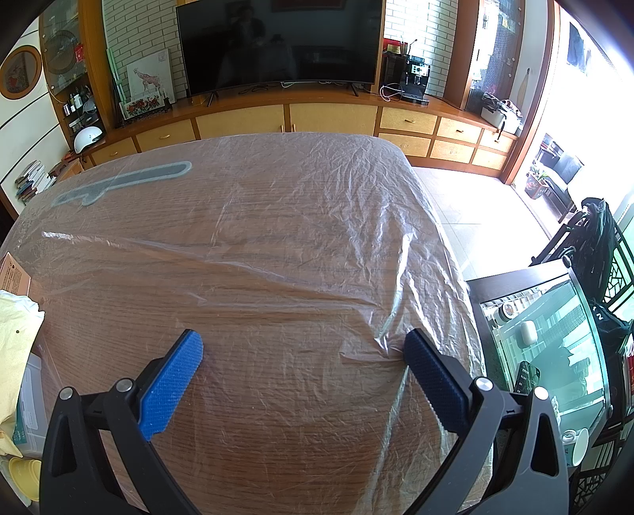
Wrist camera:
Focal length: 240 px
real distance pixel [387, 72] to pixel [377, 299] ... 175.1 centimetres
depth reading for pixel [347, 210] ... 16.2 centimetres
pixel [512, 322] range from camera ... 31.7 centimetres
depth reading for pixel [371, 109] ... 123.7 centimetres
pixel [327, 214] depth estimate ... 16.0 centimetres
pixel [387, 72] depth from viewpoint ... 116.8 centimetres
